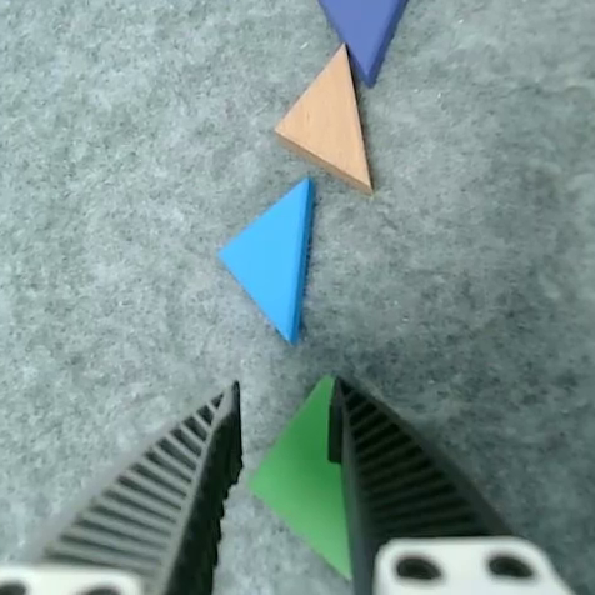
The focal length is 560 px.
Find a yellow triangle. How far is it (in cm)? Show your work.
Pixel: (321, 128)
Endpoints: (277, 133), (359, 118)
Size in pixels = √((359 − 277)² + (133 − 118)²) = 83 px
Physical size ≈ 2.2 cm
Distance = focal length × physical size / size in pixels = 560 × 2.2 / 83 = 14.8 cm
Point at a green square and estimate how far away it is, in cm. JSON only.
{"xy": [296, 480], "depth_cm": 12.6}
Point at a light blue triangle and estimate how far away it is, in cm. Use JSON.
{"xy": [266, 256], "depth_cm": 14.3}
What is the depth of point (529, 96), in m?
0.137
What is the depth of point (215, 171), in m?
0.158
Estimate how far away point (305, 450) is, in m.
0.126
